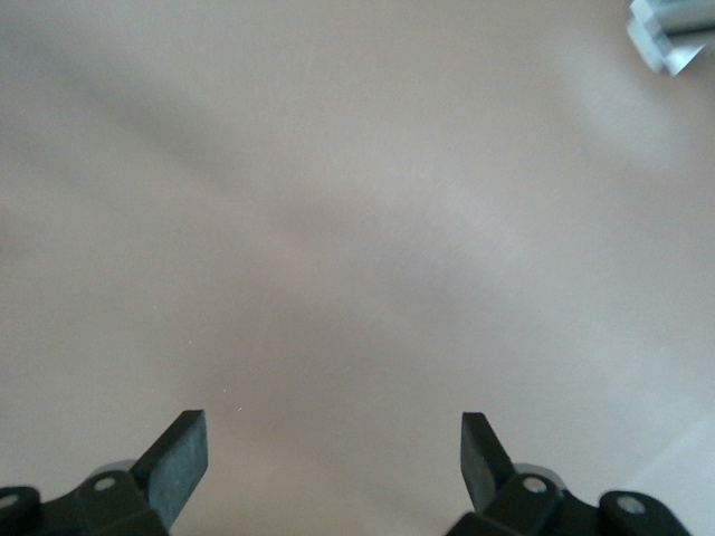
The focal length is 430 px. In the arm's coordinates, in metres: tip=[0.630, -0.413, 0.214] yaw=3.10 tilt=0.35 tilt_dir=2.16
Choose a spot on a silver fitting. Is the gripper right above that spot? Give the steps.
Silver fitting: pixel (670, 34)
Where the gripper would land: (293, 256)
Offset right in the image ≈ 0.311 m
Offset up in the image ≈ 0.168 m
Image right, in the arm's axes = (cos(yaw), sin(yaw)) = (cos(3.10), sin(3.10)) = (-0.999, 0.042)
Image up, in the arm's axes = (-sin(yaw), cos(yaw)) = (-0.042, -0.999)
Move = offset right × image right + offset up × image up = 0.311 × (-0.999, 0.042) + 0.168 × (-0.042, -0.999) = (-0.318, -0.155) m
Goal = tip + move = (0.630, -0.413) + (-0.318, -0.155) = (0.312, -0.568) m
Length of the move = √((-0.318)² + (-0.155)²) = 0.354 m
Lined up (within 0.02 m)? 0.354 ≥ 0.02, so no
